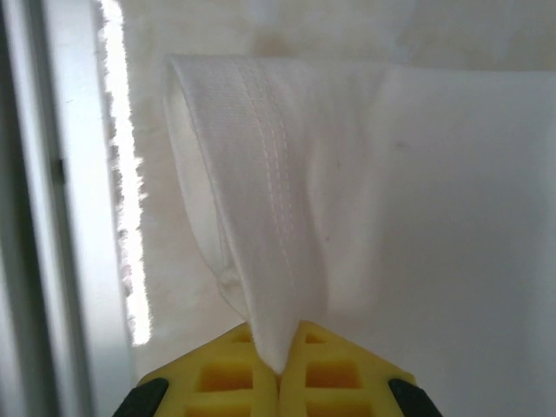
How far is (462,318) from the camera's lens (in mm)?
150

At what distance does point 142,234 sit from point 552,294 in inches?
7.11

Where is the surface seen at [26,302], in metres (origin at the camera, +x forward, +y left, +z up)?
(0.144, 0.107, -0.038)

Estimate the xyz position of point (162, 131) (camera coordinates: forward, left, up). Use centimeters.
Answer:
(13.2, 4.5, 3.1)

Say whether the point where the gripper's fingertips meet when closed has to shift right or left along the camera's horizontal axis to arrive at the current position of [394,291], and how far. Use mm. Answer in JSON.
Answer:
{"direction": "right", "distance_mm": 49}

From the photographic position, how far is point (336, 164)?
0.440 ft

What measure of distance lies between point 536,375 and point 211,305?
15.4 centimetres

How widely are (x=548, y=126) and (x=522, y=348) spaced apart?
0.10 m

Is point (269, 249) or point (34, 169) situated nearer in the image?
point (269, 249)

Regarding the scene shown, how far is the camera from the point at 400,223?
0.463ft

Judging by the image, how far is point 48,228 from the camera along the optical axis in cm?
13.6

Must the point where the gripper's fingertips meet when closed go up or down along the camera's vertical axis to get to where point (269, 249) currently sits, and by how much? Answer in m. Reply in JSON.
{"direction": "up", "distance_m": 0.027}

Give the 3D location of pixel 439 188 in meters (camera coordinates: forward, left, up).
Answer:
(0.140, -0.066, 0.010)

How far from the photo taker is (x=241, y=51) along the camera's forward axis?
12.9 centimetres

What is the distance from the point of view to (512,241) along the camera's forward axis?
147mm

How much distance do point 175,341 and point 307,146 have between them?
3.88 inches

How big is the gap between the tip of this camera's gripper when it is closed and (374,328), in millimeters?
69

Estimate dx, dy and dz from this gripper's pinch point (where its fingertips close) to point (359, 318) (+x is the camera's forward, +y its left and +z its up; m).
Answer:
(0.052, -0.034, -0.010)

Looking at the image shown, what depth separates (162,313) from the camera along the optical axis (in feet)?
0.47

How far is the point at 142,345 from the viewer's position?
14.4cm

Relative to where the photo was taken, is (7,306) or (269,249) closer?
(269,249)

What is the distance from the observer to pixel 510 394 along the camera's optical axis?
15.9cm

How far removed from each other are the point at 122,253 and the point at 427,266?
127mm
